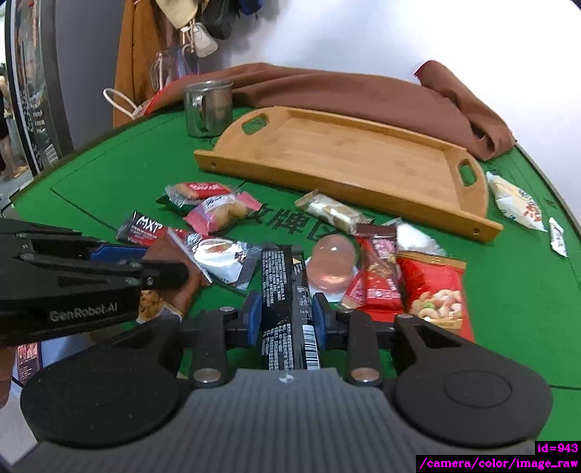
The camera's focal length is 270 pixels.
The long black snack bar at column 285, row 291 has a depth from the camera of 15.1 cm.
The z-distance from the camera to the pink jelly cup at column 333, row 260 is 19.0 cm.
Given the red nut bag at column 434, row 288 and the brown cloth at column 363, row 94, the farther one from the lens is the brown cloth.
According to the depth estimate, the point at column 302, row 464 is 3.2 cm from the camera.
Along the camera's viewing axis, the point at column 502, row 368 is 4.6 cm out.
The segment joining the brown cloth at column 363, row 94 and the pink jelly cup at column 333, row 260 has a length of 49.0 cm.
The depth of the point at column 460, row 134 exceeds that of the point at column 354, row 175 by 11.7 cm.
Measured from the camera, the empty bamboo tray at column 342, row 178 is 27.5 cm away.
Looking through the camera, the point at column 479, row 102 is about 49.0 cm away.
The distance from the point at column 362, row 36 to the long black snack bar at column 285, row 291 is 105.0 cm.
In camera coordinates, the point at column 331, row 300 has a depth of 19.3 cm.
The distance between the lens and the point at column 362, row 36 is 79.6 cm.
